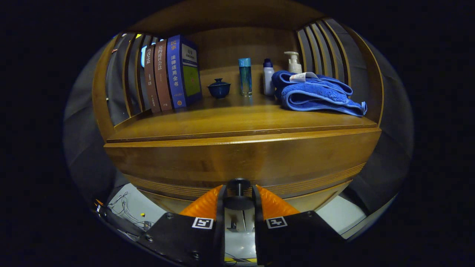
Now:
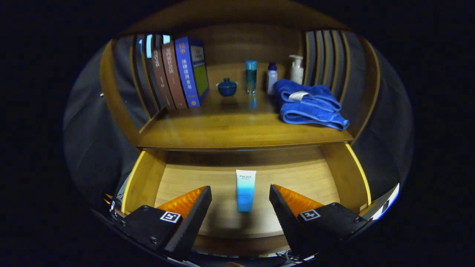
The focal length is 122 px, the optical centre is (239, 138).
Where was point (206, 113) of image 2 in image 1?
[193, 110]
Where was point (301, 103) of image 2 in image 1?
[305, 83]
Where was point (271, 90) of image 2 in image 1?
[269, 88]
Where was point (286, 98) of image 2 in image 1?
[287, 80]
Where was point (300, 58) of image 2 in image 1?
[295, 53]
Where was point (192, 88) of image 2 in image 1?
[179, 85]
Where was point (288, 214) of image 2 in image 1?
on the gripper
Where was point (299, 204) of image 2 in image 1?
on the gripper
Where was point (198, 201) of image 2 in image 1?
on the gripper
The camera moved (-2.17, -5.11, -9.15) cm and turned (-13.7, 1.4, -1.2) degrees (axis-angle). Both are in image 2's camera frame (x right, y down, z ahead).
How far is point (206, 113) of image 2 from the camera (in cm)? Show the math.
In image 1: (193, 110)
Lens distortion: too large to triangulate
Depth ≈ 30.9 cm
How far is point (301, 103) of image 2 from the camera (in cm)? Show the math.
In image 1: (305, 83)
Lens distortion: too large to triangulate
Depth ≈ 22.2 cm
